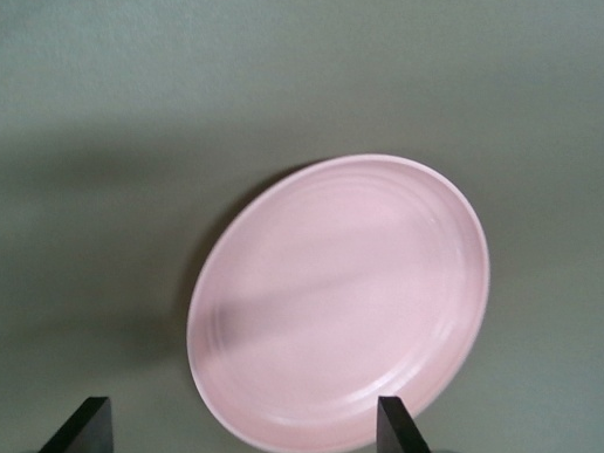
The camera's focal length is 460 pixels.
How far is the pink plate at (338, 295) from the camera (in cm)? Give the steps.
Physical span ≈ 19.5 cm
Edge pixels: (199, 390), (476, 217)
Apparent span = √((476 - 199)² + (390 - 217)²) = 327 px
Depth = focal length × physical span / apparent span = 460 × 19.5 / 327 = 27.4 cm
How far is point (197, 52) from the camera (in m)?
0.224
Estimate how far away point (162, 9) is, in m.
0.213
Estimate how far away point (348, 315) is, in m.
0.297
